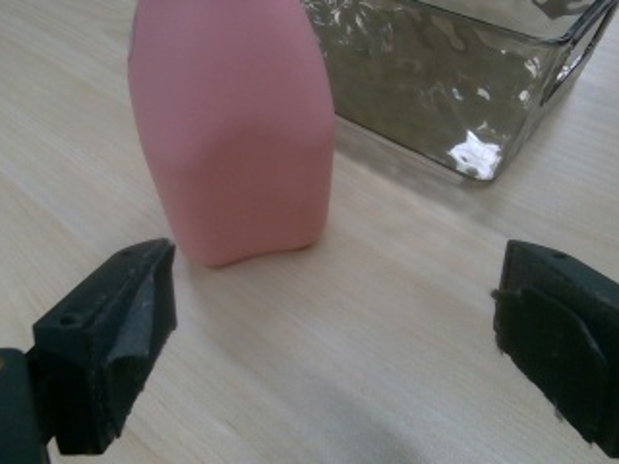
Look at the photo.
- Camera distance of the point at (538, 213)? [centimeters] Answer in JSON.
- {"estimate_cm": 21.0}
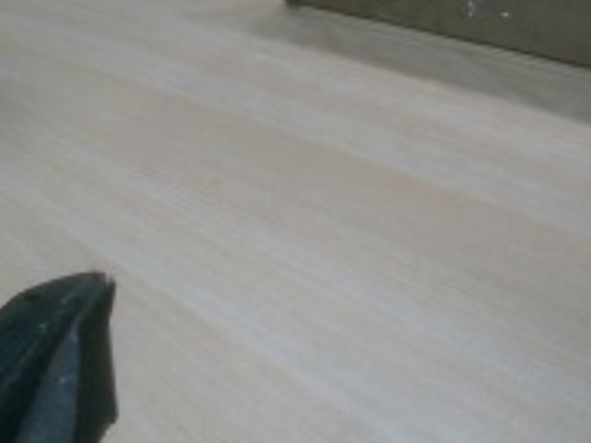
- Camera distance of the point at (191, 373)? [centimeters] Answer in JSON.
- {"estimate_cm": 20.0}
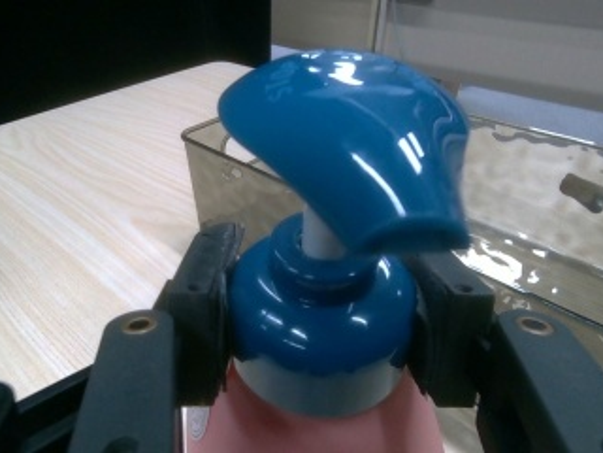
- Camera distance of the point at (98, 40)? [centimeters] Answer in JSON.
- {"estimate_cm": 105.1}
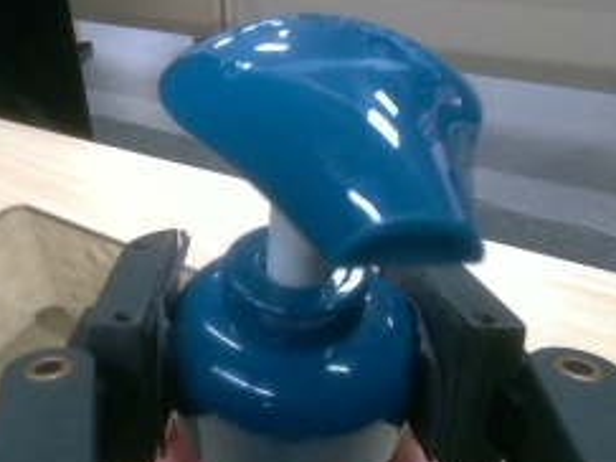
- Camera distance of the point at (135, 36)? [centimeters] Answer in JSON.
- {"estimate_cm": 261.2}
